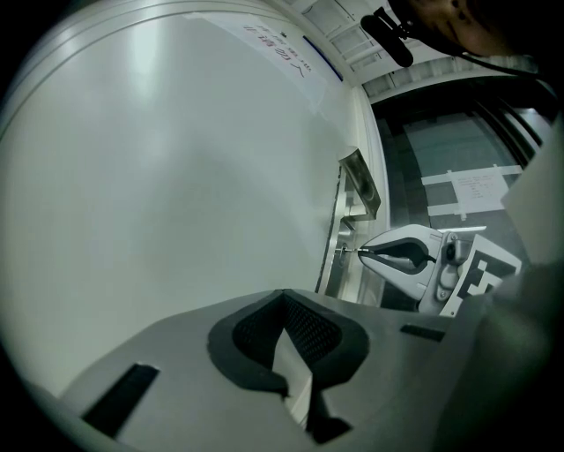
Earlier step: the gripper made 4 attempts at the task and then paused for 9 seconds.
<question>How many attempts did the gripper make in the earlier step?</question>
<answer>4 attempts</answer>
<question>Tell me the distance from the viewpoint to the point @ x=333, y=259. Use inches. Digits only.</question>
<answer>7.2</answer>
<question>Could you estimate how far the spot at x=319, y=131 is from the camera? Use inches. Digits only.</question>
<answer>8.1</answer>
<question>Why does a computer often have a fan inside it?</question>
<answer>The fan moves air to keep the parts from overheating.</answer>
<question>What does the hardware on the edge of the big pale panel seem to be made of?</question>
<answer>Shiny metal, probably steel</answer>
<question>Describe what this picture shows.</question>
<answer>A wrist or gripper camera looks past its own jaws at a large pale panel with metal hardware on its edge, while a second white gripper reaches toward that hardware and part of a person's head shows at the top.</answer>
